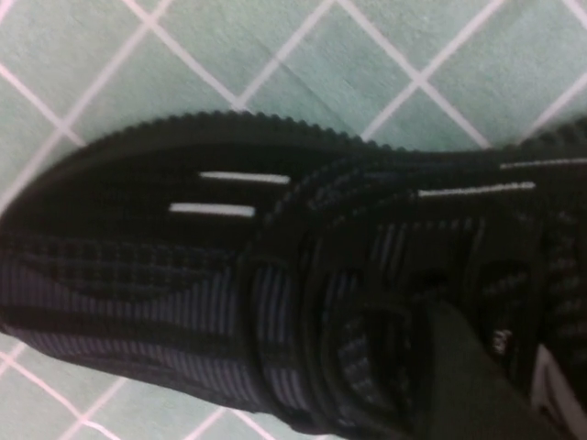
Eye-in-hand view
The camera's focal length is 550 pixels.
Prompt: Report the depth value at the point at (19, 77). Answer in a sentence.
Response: Seen from the camera, the point at (19, 77) lies at a depth of 19.4 centimeters.

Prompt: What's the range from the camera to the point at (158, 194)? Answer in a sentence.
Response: The z-distance from the camera to the point at (158, 194) is 16.3 centimeters.

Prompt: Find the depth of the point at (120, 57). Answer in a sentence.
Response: The point at (120, 57) is at a depth of 18.9 centimeters.

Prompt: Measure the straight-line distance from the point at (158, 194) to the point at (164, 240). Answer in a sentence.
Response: A string stretched from the point at (158, 194) to the point at (164, 240) would measure 1.6 centimeters.

